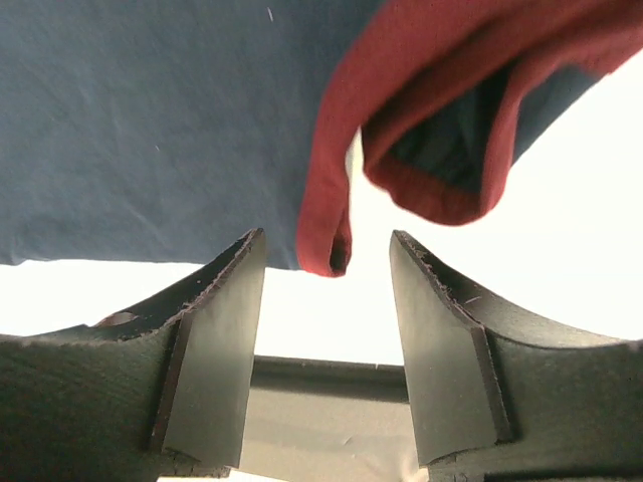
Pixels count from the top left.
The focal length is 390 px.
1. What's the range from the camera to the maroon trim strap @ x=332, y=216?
Approximately 15.1 cm.
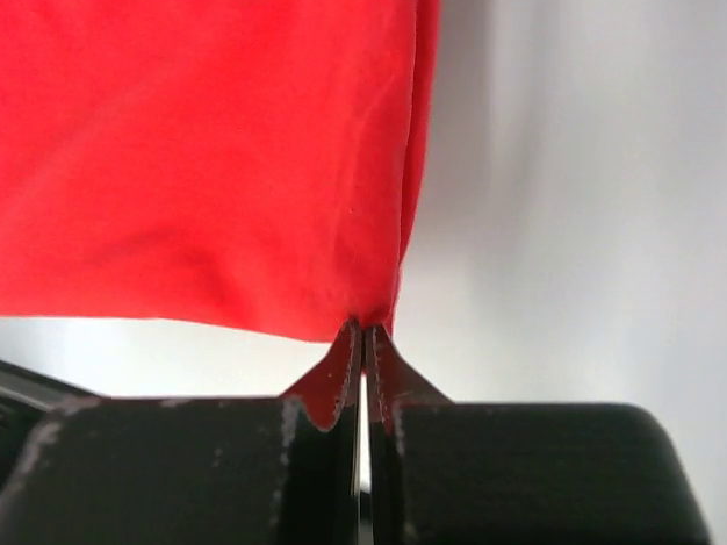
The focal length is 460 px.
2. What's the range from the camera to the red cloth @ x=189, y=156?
Approximately 22.1 cm.
